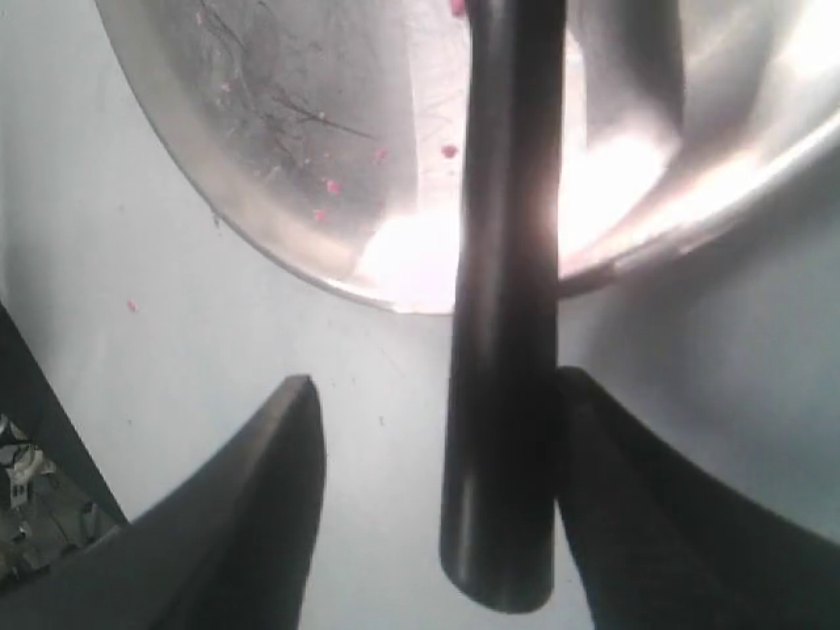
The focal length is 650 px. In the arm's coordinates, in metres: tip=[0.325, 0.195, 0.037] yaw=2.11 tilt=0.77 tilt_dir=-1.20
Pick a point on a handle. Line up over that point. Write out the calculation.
Handle: pixel (505, 394)
Going straight down, the gripper lands at: (546, 406)
Offset right in the image ≈ 0.017 m (measured in the arm's xy plane; from this camera angle, the point appears left of the landing spot)
Offset up in the image ≈ 0.021 m
Image right, in the arm's axes = (cos(yaw), sin(yaw)) = (cos(2.11), sin(2.11)) = (-0.513, 0.858)
Image up, in the arm's axes = (-sin(yaw), cos(yaw)) = (-0.858, -0.513)
Move = offset right · image right + offset up · image up = 0.017 · (-0.513, 0.858) + 0.021 · (-0.858, -0.513) = (-0.027, 0.004) m
New position = tip + move = (0.325, 0.195) + (-0.027, 0.004) = (0.298, 0.199) m
Distance to move = √((-0.027)² + 0.004²) = 0.027 m
Lined up before moving (within 0.02 m)? 0.027 ≥ 0.02, so no
